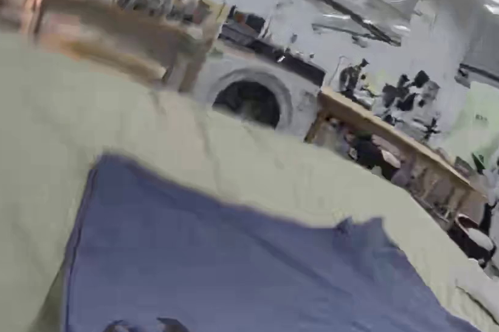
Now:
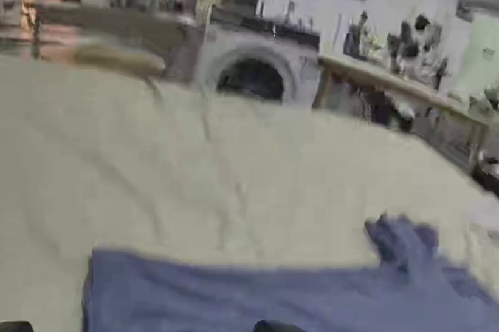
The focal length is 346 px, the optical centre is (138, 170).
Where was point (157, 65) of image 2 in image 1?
[156, 70]
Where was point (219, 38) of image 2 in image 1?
[225, 56]
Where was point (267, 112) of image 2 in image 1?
[261, 136]
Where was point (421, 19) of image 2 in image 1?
[421, 74]
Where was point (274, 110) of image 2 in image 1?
[268, 135]
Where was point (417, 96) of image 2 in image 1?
[405, 145]
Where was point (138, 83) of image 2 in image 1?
[138, 85]
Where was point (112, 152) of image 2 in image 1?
[105, 148]
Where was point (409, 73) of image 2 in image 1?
[401, 124]
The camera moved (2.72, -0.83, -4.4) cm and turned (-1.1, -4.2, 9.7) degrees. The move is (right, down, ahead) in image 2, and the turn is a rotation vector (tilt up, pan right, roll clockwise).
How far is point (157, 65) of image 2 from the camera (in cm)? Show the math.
Same point in image 1: (156, 70)
Lens distortion: small
Corrected for the turn = (156, 70) rotated by (1.1, 4.2, -9.7) degrees = (164, 59)
Disparity in x = 164 - 157 = 7 px, too small to triangulate
Depth by eye ≈ 195.4 cm
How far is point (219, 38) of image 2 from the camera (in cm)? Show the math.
Same point in image 1: (225, 56)
Lens distortion: too large to triangulate
Depth by eye ≈ 154.7 cm
